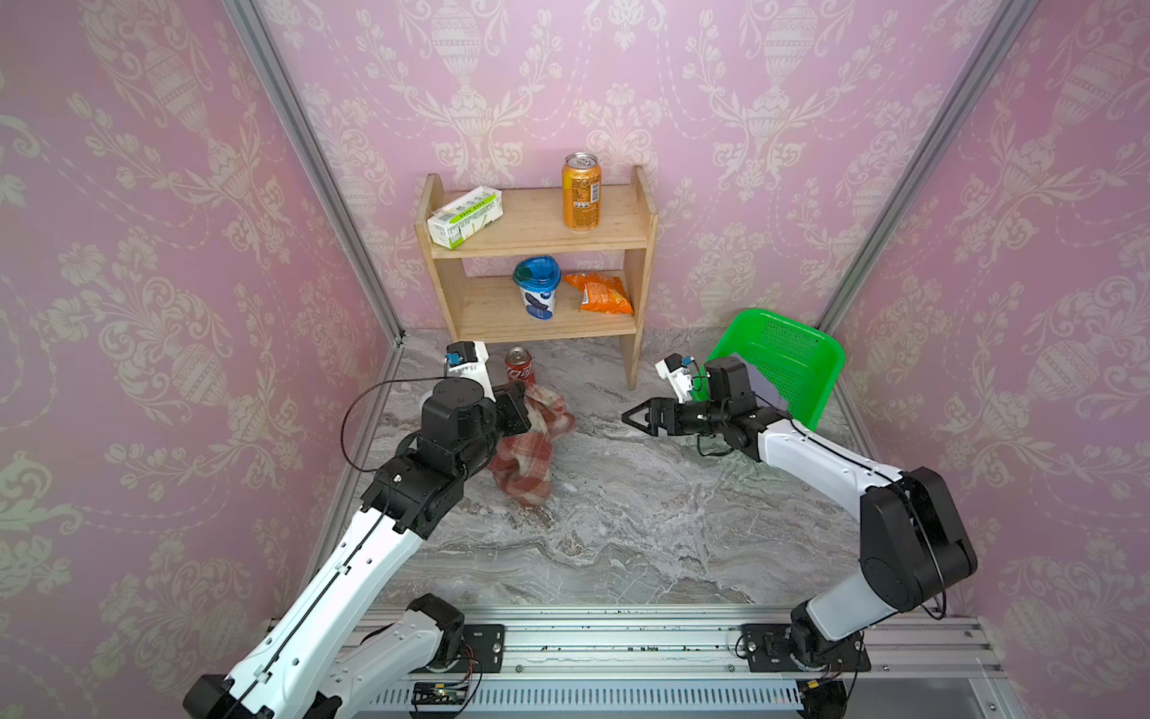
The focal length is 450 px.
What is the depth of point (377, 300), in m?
1.15
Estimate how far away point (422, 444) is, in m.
0.51
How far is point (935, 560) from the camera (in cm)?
45.8
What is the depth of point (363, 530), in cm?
45.1
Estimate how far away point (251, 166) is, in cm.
74.0
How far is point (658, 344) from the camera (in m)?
1.21
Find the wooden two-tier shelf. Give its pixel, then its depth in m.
(480, 311), 0.973 m
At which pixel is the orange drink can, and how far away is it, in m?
(582, 181), 0.709 m
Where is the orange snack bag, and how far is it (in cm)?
(604, 292), 92.3 cm
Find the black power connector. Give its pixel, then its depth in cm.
(820, 697), 72.5 cm
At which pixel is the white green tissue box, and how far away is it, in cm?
(452, 224), 73.1 cm
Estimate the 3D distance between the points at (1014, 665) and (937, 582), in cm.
50.4
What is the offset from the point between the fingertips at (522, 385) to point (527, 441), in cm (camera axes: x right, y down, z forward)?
0.3, 9.4, 3.7
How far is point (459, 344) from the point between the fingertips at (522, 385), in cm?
14.8
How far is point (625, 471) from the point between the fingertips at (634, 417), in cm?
17.2
